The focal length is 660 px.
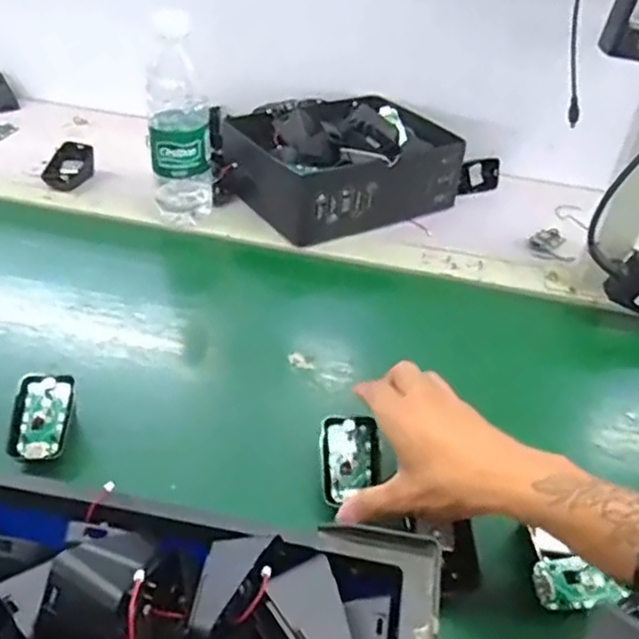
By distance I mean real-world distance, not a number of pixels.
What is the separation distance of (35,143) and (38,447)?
572 millimetres

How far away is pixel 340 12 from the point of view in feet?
2.909

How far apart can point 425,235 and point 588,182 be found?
278 mm

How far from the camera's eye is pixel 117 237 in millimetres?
767

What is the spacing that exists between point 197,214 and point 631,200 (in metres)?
0.477

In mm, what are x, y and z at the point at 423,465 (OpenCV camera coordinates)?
(65, 91, 413)

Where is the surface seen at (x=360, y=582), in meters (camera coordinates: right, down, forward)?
(0.022, 0.144, 0.362)

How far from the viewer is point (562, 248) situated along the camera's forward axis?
77.9 cm

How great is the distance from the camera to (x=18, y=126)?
951 mm

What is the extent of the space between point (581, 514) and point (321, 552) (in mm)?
141

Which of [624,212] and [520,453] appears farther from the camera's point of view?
[624,212]

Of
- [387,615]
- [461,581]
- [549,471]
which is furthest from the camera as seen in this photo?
[461,581]

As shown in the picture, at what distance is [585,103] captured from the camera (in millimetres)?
817

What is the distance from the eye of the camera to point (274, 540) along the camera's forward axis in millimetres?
358

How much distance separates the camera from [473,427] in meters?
0.433

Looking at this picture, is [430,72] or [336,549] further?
[430,72]

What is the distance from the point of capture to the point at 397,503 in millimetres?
416

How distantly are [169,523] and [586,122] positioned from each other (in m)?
0.726

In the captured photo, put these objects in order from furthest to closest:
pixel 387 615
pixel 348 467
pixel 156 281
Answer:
1. pixel 156 281
2. pixel 348 467
3. pixel 387 615

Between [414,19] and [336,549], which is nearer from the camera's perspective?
[336,549]

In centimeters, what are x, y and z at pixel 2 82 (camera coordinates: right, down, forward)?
(-49.1, -36.7, 100.2)

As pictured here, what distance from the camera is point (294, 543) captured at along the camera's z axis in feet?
1.196

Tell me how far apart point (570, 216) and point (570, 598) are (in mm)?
545
